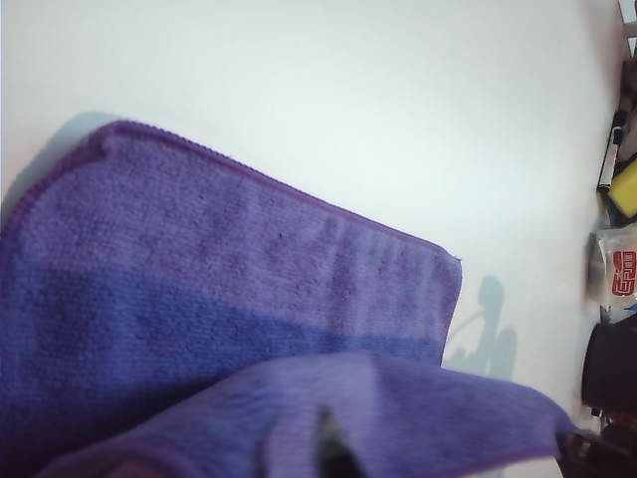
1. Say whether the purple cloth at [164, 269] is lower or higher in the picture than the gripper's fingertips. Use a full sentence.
In the picture, the purple cloth at [164, 269] appears higher than the gripper's fingertips.
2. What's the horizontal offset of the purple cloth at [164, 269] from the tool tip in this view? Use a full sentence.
Compared with the fingertips, the purple cloth at [164, 269] sits off to the side by 48 millimetres to the left.
